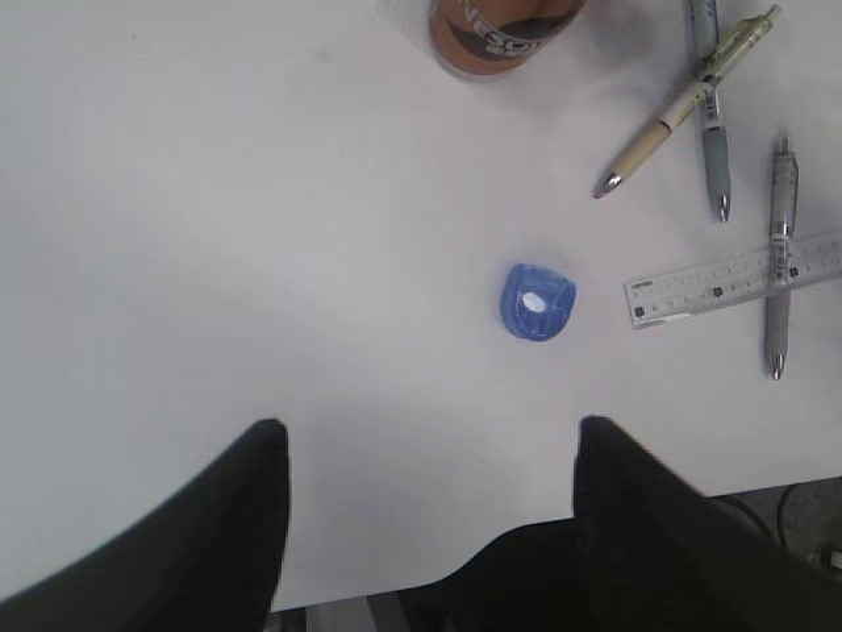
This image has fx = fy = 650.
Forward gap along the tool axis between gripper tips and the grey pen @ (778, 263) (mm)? Roughly 278 mm
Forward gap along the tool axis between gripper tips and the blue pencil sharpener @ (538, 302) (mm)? Roughly 225 mm
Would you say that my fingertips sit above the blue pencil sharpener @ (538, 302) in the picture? No
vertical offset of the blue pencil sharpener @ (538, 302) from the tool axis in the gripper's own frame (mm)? Down 57 mm
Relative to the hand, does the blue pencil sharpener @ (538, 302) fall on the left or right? Right
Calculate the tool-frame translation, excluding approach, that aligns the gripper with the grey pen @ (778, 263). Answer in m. Right 0.213 m; down 0.053 m
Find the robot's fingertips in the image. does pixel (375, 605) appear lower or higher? Lower
